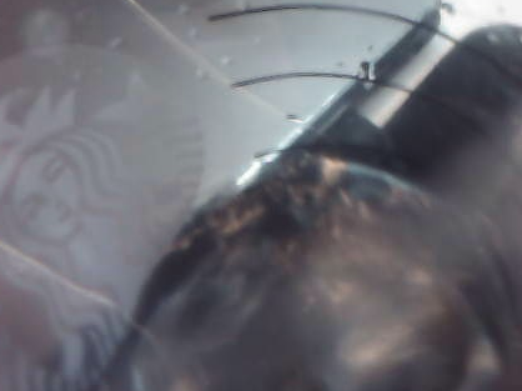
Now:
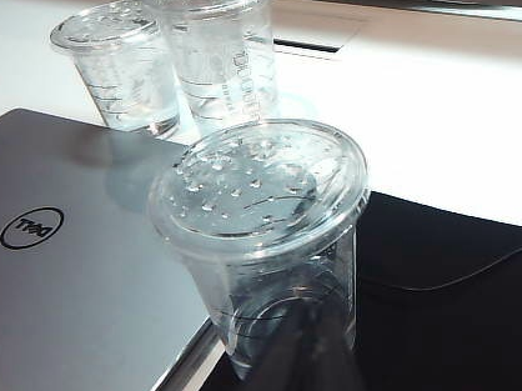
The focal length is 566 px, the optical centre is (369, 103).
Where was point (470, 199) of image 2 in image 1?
out of view
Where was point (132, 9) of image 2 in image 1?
out of view
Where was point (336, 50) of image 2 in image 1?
out of view
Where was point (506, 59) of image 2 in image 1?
out of view
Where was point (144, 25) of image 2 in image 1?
out of view
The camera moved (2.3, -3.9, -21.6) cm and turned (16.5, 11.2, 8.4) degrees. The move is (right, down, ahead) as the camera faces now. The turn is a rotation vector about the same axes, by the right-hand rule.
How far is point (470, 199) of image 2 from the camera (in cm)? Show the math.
Match in image 1: out of view, so can't triangulate
Depth: about 41.2 cm
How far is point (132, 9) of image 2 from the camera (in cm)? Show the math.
Match in image 1: out of view, so can't triangulate
Depth: about 47.1 cm
